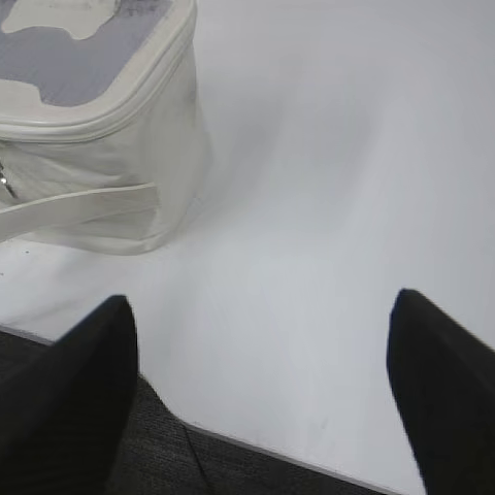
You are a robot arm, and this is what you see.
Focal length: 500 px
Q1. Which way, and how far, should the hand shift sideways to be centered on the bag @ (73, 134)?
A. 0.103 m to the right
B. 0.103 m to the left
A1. B

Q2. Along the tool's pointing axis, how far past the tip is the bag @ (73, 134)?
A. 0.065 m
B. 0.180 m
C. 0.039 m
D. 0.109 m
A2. B

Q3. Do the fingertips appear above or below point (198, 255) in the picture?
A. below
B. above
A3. A

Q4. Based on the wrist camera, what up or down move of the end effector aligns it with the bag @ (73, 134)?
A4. 0.005 m up

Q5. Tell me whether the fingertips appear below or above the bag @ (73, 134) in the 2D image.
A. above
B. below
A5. B

